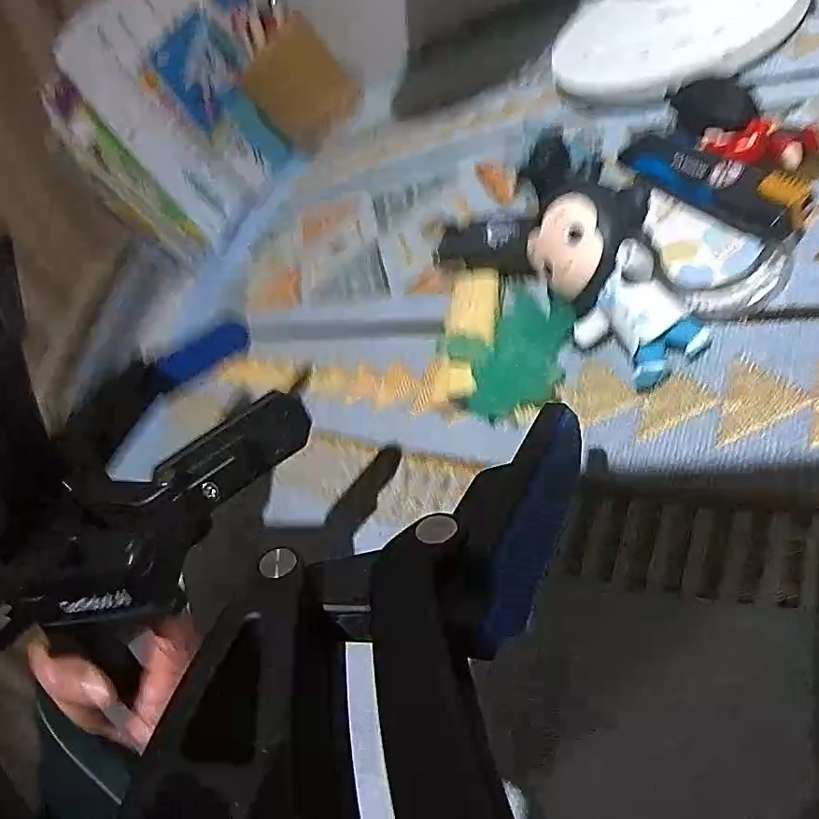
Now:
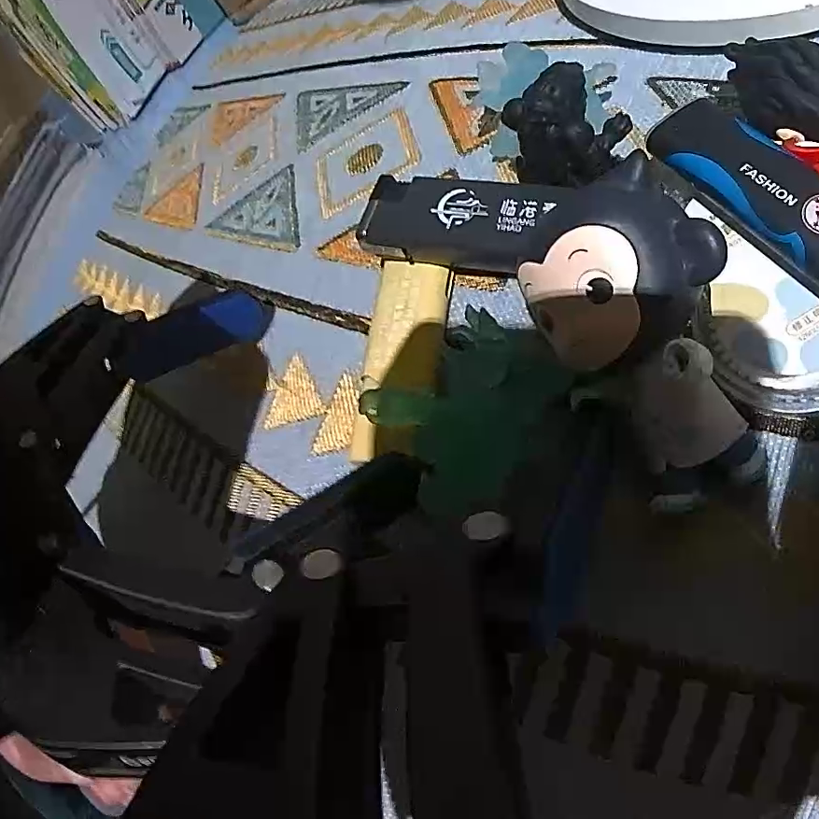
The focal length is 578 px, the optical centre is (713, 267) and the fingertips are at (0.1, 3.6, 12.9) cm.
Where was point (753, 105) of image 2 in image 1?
[686, 124]
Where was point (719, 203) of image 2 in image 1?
[664, 190]
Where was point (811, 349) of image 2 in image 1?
[729, 265]
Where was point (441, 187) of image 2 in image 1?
[488, 222]
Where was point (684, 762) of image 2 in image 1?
[665, 574]
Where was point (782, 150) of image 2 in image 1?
[705, 147]
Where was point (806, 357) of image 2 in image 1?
[725, 271]
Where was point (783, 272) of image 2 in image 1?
[706, 223]
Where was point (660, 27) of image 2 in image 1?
[631, 91]
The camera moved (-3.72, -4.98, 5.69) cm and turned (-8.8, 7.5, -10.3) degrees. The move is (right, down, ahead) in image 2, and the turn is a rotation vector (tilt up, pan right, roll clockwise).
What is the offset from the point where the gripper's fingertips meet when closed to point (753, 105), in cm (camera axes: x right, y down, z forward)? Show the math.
In image 1: (686, 124)
Lens distortion: small
With the camera's turn undone = (686, 124) rotated by (8.8, -7.5, 10.3) degrees = (642, 13)
Parallax in x = 642 − 753 = -111 px
Pixels from centre = 642 − 713 = -71 px
Depth = (focal length × move right − pixels from centre × move ahead) ÷ parallax = (578 × (-3.72) − (-71) × 5.69) ÷ (-111) = (-2150.16 − (-403.99)) ÷ (-111) = -1746.17 ÷ (-111) = 15.7 cm
Right of the camera = (x − centre x) × depth ÷ focal length = (753 − 713) × 15.7 ÷ 578 = 1.1 cm
Down from the camera = (y − centre y) × depth ÷ focal length = (105 − 267) × 15.7 ÷ 578 = -4.4 cm
From the fingertips = (right, down, depth) − fingertips = (1.1, -4.4, 15.7) − (0.1, 3.6, 12.9) = (1.0, -8.0, 2.8) cm
Would the fingertips close on that exact spot? no
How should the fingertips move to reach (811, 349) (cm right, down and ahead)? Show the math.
In image 1: (729, 265)
Lens distortion: small
With the camera's turn undone = (729, 265) rotated by (8.8, -7.5, 10.3) degrees = (661, 172)
Parallax in y = 172 − 349 = -177 px
Pixels from centre = 172 − 267 = -95 px
Depth = (focal length × move down − pixels from centre × move ahead) ÷ parallax = (578 × (-4.98) − (-95) × 5.69) ÷ (-177) = (-2878.44 − (-540.55)) ÷ (-177) = -2337.89 ÷ (-177) = 13.2 cm
Right of the camera = (x − centre x) × depth ÷ focal length = (811 − 713) × 13.2 ÷ 578 = 2.2 cm
Down from the camera = (y − centre y) × depth ÷ focal length = (349 − 267) × 13.2 ÷ 578 = 1.9 cm
From the fingertips = (right, down, depth) − fingertips = (2.2, 1.9, 13.2) − (0.1, 3.6, 12.9) = (2.1, -1.7, 0.3) cm
Would the fingertips close on that exact spot? maybe
